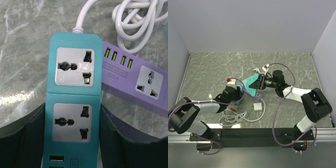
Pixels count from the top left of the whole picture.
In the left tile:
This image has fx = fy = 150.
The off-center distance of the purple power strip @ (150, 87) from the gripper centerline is 9 cm to the right.
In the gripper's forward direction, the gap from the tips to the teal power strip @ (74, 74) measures 1 cm.
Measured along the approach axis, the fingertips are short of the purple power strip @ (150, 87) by 3 cm.
